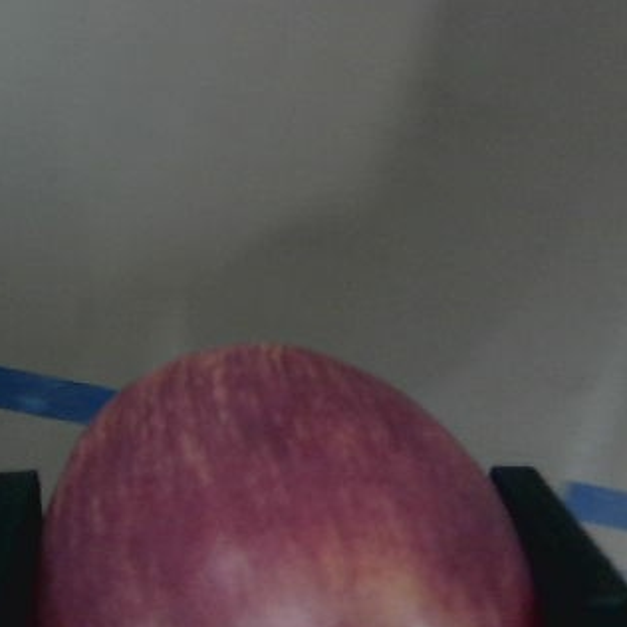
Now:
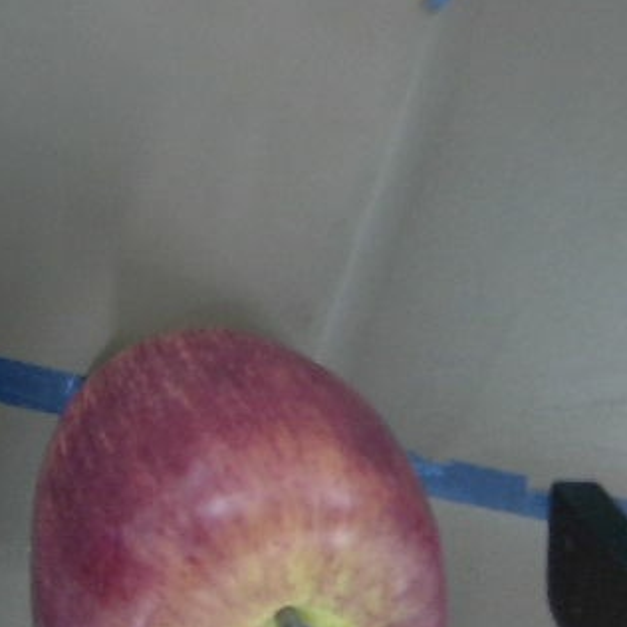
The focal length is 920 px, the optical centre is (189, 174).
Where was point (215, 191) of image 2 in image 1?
[509, 280]
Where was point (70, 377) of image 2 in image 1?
hidden
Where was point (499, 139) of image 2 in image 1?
out of view
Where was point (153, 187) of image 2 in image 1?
[456, 279]
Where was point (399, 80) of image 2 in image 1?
out of view
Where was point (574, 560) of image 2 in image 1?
on the gripper
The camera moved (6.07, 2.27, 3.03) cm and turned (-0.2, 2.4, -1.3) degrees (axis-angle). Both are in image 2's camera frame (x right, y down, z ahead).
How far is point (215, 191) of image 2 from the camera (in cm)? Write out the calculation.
Same point in image 1: (509, 280)
Lens distortion: small
Corrected for the turn = (509, 280) rotated by (0.2, -2.4, 1.3) degrees = (464, 282)
Shift in x = 464 - 215 = 249 px
Pixels from centre = 464 - 189 = 275 px
Depth = (focal length * move right - pixels from centre * move ahead) / shift = (920 * 6.07 - 275 * 3.03) / 249 = (5584.4 - 833.25) / 249 = 4751.15 / 249 = 19.1 cm
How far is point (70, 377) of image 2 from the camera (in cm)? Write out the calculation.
Same point in image 1: hidden, so can't triangulate
Depth by eye: about 19.6 cm
